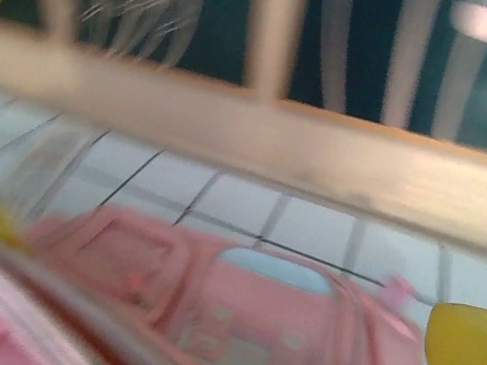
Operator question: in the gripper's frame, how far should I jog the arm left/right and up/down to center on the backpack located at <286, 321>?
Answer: Right 7.3 centimetres, then down 20.8 centimetres
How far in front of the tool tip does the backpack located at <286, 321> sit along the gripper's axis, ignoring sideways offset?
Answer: 20.7 centimetres
